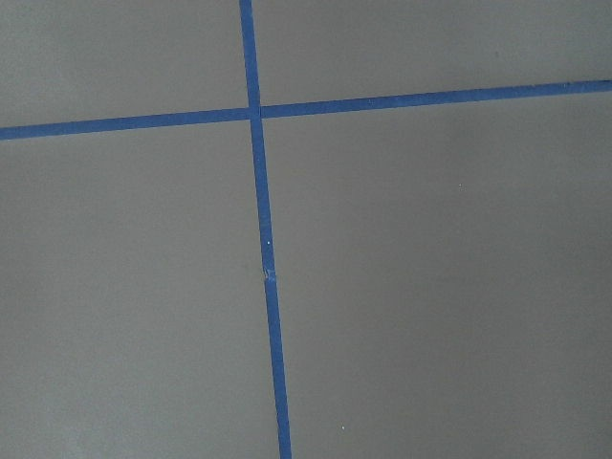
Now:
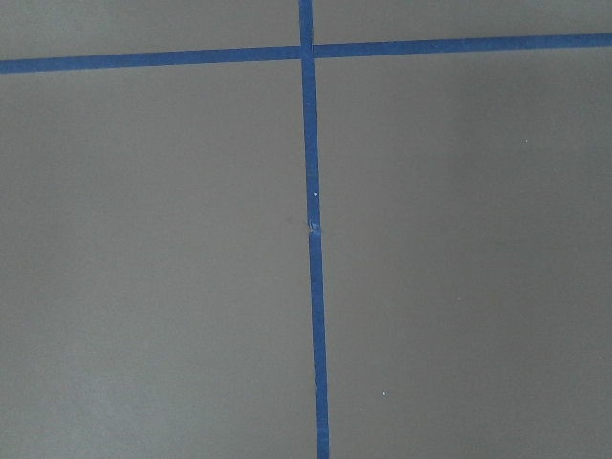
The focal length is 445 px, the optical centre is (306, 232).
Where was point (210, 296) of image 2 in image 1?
[174, 343]
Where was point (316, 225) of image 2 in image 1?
[271, 271]
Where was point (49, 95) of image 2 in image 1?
[14, 161]
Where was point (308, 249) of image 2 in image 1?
[264, 294]
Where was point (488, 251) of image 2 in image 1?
[432, 288]
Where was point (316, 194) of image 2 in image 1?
[269, 242]
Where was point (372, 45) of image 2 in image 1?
[314, 104]
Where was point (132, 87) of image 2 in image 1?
[93, 151]
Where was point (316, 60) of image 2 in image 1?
[263, 120]
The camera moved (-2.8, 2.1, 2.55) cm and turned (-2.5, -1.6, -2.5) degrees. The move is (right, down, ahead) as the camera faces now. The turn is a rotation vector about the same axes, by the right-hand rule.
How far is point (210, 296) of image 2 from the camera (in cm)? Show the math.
In image 1: (174, 343)
Lens distortion: small
Without the rotation = (174, 343) rotated by (2.5, 1.6, 2.5) degrees = (184, 316)
Parallax in x = 184 − 210 = -26 px
Pixels from centre = 184 − 306 = -122 px
Depth = (focal length × move right − pixels from centre × move ahead) / parallax = (445 × (-2.8) − (-122) × 2.55) / (-26) = (-1246 − (-311.1)) / (-26) = -934.9 / (-26) = 36.0 cm
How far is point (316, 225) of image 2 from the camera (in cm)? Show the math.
In image 1: (271, 271)
Lens distortion: small
Without the rotation = (271, 271) rotated by (2.5, 1.6, 2.5) degrees = (282, 250)
Parallax in x = 282 − 316 = -34 px
Pixels from centre = 282 − 306 = -24 px
Depth = (focal length × move right − pixels from centre × move ahead) / parallax = (445 × (-2.8) − (-24) × 2.55) / (-34) = (-1246 − (-61.2)) / (-34) = -1184.8 / (-34) = 34.8 cm
